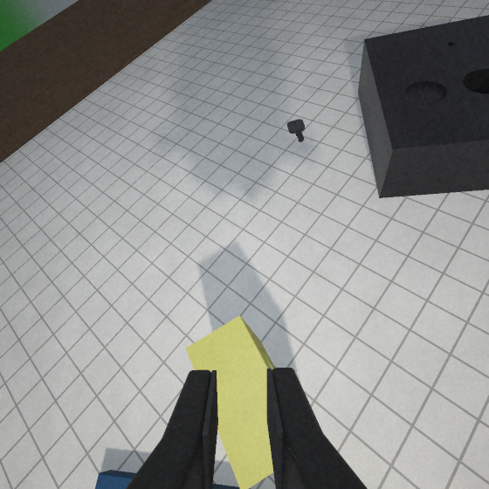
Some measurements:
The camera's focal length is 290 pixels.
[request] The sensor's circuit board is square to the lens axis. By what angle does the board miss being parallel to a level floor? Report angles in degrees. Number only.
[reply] 33
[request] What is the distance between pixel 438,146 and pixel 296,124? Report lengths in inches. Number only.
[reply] 6.9
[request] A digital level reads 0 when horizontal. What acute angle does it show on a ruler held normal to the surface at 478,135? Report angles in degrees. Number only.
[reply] 88
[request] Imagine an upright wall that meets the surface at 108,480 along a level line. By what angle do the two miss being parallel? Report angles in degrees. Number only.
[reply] 89
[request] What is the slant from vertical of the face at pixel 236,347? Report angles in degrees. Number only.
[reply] 90
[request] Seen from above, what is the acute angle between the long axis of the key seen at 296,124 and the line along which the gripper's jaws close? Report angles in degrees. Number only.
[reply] 84
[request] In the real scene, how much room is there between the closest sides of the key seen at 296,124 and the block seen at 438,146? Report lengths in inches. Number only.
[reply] 2.7
